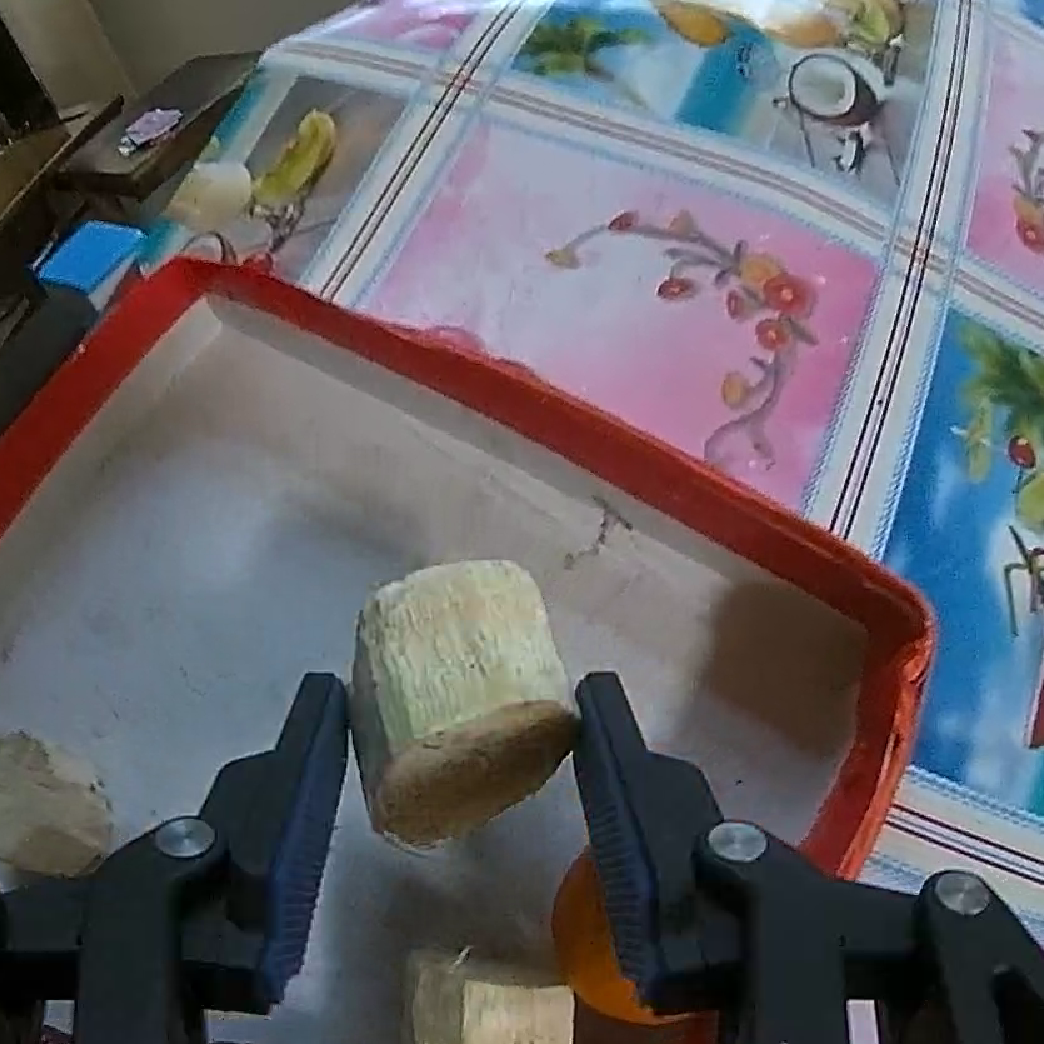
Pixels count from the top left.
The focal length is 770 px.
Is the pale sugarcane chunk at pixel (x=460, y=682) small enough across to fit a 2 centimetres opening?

No

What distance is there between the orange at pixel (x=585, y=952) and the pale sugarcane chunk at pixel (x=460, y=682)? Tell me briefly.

It comes to 4.4 centimetres.

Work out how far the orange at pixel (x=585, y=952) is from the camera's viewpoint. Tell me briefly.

Roughly 9.5 centimetres.

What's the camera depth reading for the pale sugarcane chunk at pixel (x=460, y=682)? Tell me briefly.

About 10.3 centimetres from the camera.

